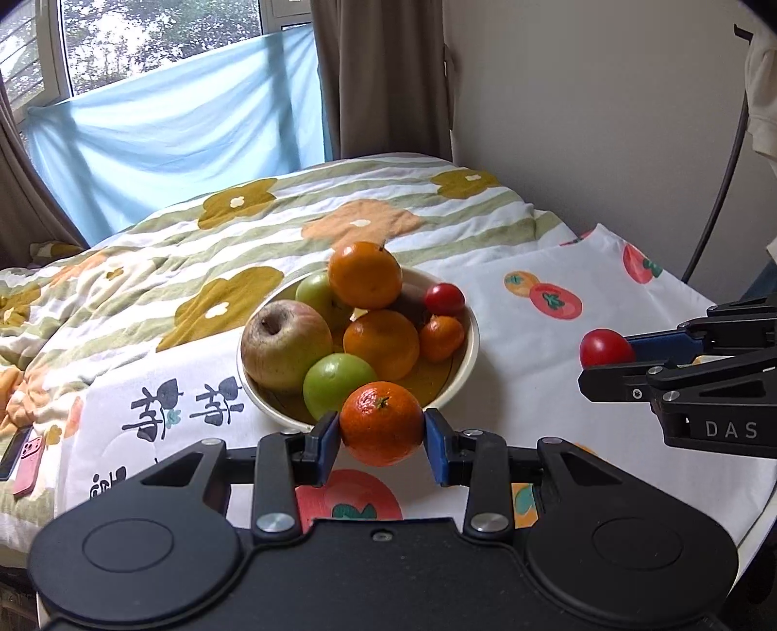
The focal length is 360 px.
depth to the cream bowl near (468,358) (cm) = 26.8
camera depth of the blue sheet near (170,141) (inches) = 44.8
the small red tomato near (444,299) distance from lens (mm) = 297
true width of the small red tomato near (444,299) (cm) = 3.5
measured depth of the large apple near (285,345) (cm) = 24.9
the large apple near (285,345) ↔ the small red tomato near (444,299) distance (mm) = 134
